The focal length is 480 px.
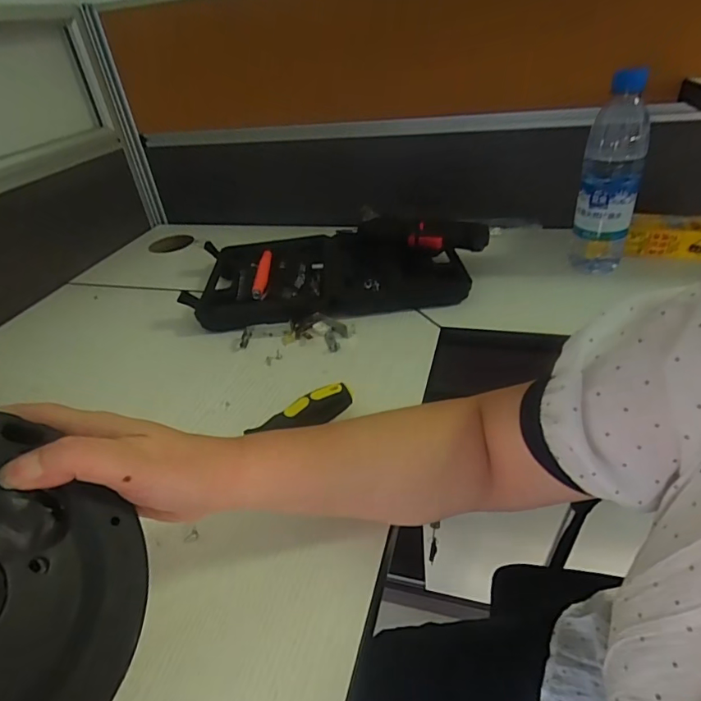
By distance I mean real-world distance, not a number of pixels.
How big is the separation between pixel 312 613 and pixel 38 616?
0.156 meters

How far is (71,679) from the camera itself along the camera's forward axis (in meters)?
0.195

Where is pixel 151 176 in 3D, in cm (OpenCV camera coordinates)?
(-38.0, -33.1, 91.1)

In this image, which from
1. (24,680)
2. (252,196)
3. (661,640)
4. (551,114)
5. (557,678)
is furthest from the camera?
(252,196)

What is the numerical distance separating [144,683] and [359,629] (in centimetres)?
12.7

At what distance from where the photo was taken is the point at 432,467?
32.6 centimetres

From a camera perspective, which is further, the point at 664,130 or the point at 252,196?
the point at 252,196

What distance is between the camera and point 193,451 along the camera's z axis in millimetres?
254

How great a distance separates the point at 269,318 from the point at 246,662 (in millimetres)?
367

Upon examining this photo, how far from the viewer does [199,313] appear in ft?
1.885

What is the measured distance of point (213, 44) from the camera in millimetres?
905

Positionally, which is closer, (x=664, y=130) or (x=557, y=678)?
(x=557, y=678)

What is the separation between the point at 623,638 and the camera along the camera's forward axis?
0.839 feet

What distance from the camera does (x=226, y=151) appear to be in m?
0.823

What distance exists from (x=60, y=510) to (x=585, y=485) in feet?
0.959

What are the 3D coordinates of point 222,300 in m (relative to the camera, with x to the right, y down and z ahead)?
(-0.162, -0.063, 0.605)

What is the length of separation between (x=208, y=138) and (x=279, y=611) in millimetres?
746

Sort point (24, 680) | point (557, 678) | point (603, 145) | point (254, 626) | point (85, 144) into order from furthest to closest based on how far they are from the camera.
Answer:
point (85, 144)
point (603, 145)
point (557, 678)
point (254, 626)
point (24, 680)

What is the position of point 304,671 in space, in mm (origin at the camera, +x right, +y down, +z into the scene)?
(-27, 185, 275)

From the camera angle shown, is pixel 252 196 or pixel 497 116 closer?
pixel 497 116

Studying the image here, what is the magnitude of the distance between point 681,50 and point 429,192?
0.368 metres

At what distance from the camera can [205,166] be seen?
2.851 ft

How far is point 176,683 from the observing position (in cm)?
27.4
